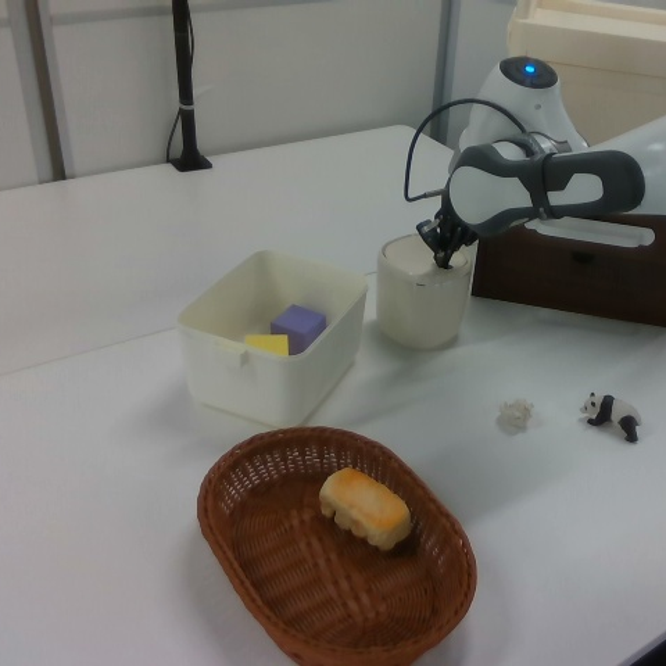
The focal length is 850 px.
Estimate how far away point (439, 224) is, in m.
1.149
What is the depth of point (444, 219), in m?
1.143
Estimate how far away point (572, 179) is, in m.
0.828
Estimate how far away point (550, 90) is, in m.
0.957
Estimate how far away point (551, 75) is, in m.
0.970
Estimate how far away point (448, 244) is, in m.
1.193
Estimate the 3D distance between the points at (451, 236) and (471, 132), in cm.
18.5
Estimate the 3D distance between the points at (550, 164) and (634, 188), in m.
0.095
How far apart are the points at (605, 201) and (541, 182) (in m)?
0.075
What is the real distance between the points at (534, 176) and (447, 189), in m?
0.273
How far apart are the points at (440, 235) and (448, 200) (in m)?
0.094
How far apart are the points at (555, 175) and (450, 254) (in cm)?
40.3
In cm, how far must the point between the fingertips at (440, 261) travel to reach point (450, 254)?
3.0
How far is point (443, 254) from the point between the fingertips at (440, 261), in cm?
3.1
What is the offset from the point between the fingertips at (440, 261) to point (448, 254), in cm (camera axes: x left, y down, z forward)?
-1.1, -0.7, -3.0
